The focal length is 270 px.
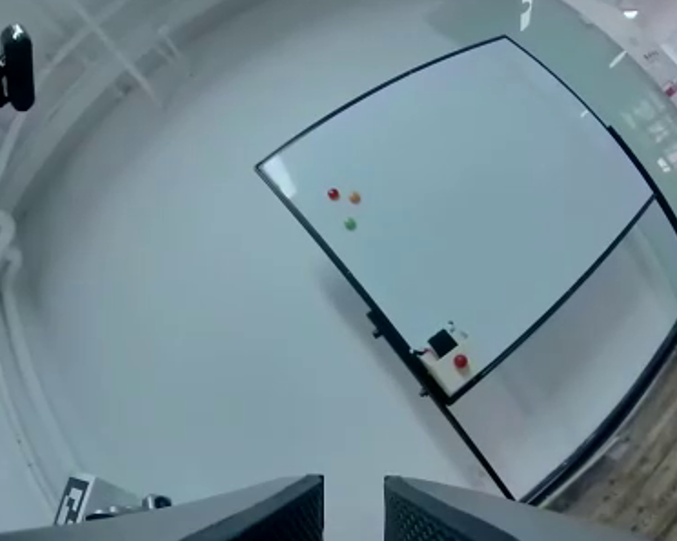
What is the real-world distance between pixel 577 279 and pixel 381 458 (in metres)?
0.958

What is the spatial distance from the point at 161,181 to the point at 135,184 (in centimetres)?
19.0

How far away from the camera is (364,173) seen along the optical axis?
0.807 metres

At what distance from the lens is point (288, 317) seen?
109.4 centimetres

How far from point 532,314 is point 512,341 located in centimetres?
10.1

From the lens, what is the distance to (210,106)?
4.758 feet

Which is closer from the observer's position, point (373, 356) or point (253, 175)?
point (373, 356)

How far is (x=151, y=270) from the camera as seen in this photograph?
1.226 meters

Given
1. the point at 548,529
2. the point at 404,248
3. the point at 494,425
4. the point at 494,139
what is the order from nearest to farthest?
1. the point at 548,529
2. the point at 404,248
3. the point at 494,139
4. the point at 494,425

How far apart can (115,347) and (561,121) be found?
215.5cm

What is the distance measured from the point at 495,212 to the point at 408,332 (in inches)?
17.24

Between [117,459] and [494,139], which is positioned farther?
[117,459]

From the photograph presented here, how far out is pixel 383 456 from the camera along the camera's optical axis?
91.3 cm

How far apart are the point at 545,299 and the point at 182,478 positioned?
162.5cm

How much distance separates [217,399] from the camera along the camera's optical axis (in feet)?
3.398

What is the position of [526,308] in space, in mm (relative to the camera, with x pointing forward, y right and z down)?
(661, 521, 84)

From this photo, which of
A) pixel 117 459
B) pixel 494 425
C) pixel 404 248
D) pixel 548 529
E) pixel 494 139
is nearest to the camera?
pixel 548 529

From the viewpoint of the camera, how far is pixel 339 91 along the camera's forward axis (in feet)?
4.460

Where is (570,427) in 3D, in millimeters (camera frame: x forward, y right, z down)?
(842, 1040, 638)

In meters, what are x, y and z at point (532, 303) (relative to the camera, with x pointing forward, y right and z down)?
(0.664, 0.540, 0.069)

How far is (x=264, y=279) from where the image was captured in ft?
3.759

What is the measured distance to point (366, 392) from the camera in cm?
98.8
